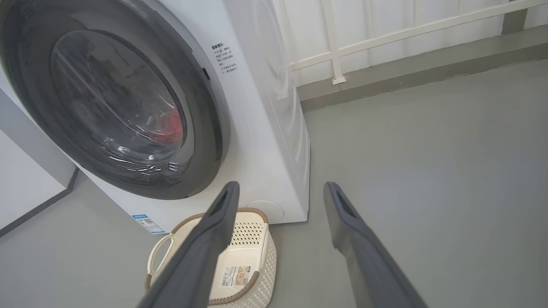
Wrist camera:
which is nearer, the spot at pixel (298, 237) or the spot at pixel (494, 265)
spot at pixel (494, 265)

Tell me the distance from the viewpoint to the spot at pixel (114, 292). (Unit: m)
0.599

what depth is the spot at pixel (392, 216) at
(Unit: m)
0.505

